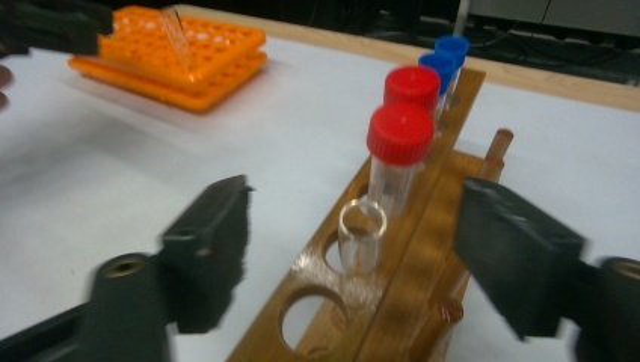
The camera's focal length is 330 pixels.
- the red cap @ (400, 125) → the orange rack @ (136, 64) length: 13.3 in.
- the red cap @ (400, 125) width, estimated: 0.8 in.
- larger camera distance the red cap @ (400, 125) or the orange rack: The orange rack.
